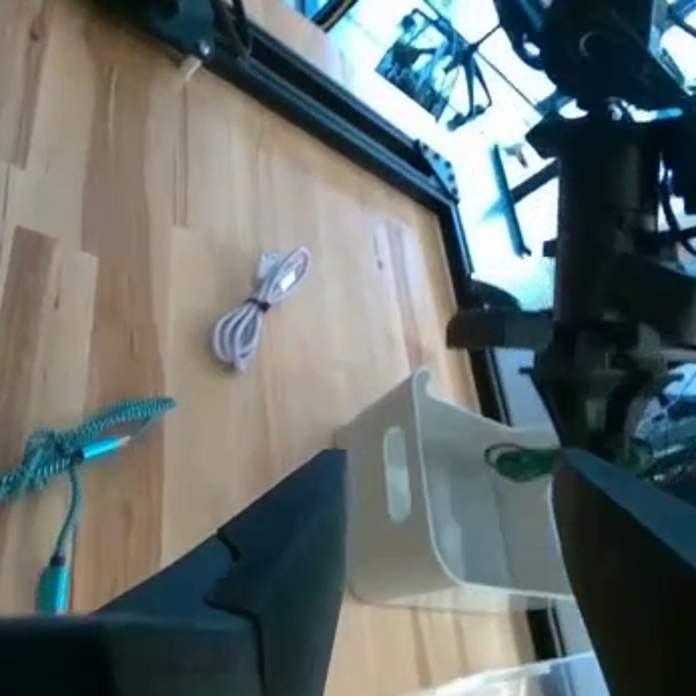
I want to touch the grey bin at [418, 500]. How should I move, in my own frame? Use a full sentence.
Relative to the jaws and in their own frame, the grey bin at [418, 500] is 0.1 cm left, 14.7 cm down and 22.0 cm forward.
